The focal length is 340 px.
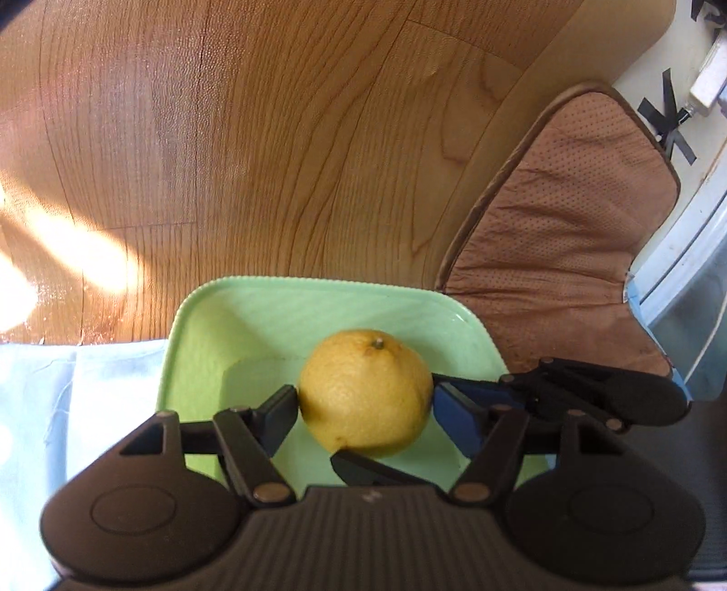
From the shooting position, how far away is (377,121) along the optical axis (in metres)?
0.167

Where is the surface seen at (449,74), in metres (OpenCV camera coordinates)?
(0.042, -0.129, 0.147)

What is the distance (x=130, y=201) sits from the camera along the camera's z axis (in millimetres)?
149

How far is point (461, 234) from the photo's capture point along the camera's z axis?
0.835 ft

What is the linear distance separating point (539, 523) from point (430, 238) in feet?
0.772

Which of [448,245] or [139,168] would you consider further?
[448,245]

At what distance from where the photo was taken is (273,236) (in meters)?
0.213

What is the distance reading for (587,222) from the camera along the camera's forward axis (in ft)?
0.884

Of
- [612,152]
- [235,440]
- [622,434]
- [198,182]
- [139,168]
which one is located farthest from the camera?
[612,152]

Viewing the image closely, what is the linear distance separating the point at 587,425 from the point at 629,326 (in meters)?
0.409

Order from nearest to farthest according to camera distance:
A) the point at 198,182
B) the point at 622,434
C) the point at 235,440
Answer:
the point at 235,440 < the point at 622,434 < the point at 198,182

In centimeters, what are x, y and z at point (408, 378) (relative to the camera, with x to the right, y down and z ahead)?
(1.6, 2.8, 14.3)

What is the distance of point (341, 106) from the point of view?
151 mm

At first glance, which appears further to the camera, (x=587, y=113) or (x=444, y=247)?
(x=444, y=247)

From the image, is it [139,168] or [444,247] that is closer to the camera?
[139,168]

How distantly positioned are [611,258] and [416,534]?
44.5 cm

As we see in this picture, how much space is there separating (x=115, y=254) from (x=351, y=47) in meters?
0.185

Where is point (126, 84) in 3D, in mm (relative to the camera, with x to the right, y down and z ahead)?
(-112, -104, 96)

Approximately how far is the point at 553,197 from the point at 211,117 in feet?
0.805

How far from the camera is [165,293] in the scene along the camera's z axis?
19.7 centimetres

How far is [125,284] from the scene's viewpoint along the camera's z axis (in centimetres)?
18.3

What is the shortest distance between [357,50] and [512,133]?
0.409 ft

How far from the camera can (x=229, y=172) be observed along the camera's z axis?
0.537 ft
